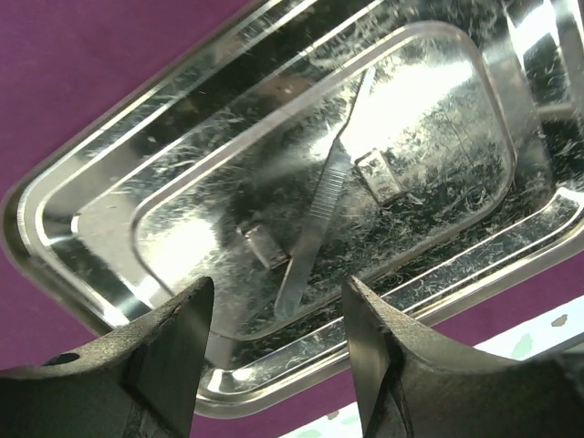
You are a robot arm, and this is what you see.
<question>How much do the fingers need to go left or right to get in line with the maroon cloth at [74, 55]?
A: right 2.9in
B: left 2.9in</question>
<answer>B</answer>
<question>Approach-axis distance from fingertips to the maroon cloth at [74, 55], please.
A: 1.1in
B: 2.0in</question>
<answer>B</answer>
